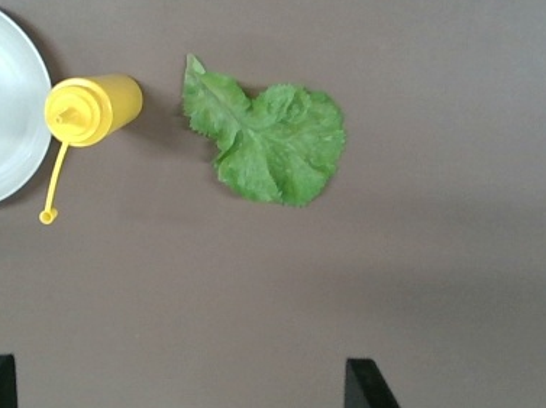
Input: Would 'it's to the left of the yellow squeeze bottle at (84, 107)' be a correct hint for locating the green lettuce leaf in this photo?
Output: No
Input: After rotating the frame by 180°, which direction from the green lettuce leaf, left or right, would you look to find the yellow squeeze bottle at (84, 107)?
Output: Right
